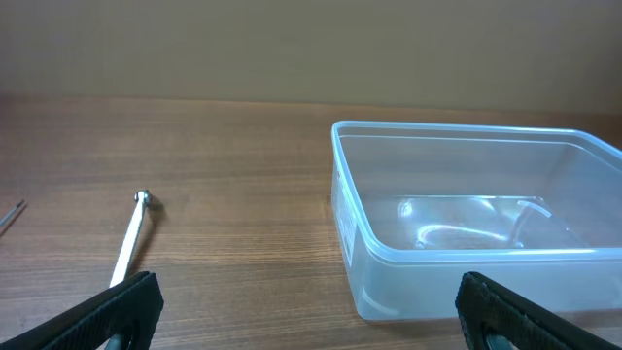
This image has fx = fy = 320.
[INFO] the container at (x=487, y=199) lateral side: Right
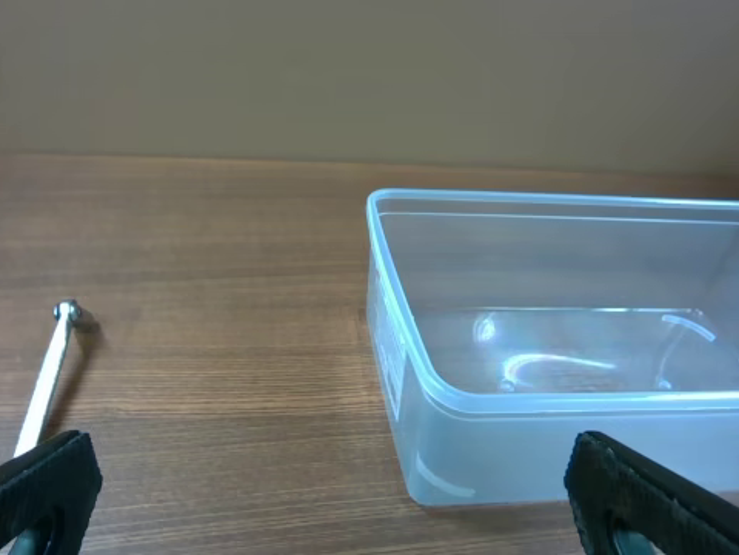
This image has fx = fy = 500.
[INFO] the container at (x=615, y=315) lateral side: Right
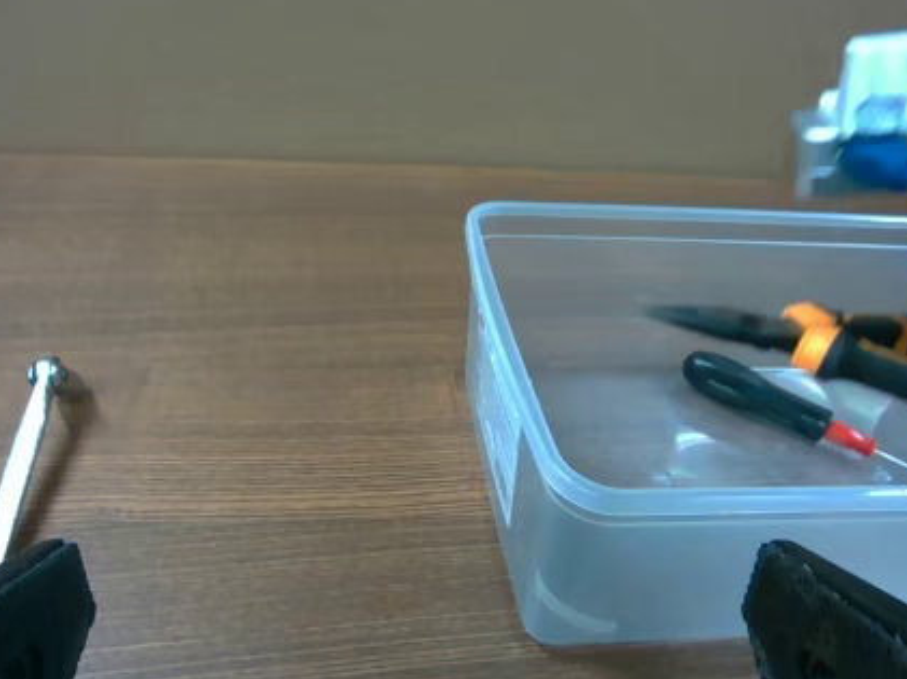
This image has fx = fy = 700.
[INFO] the container at (x=640, y=539) lateral side: Right
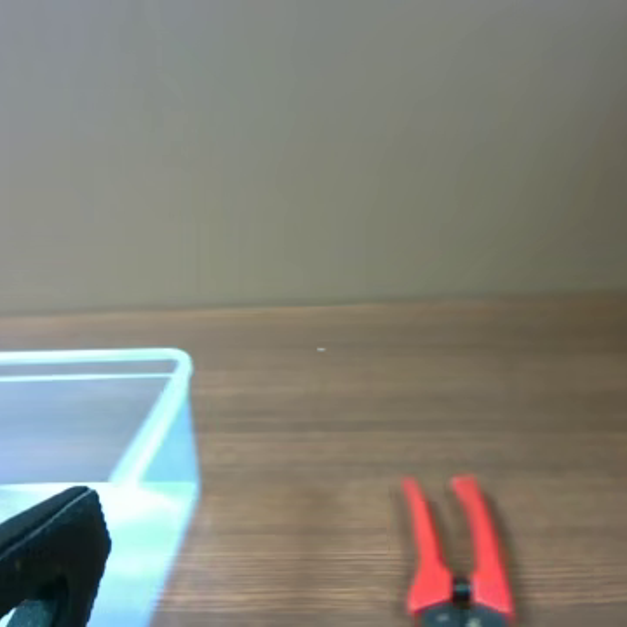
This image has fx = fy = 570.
[INFO] the orange-and-black pliers at (x=450, y=600) lateral side: Right
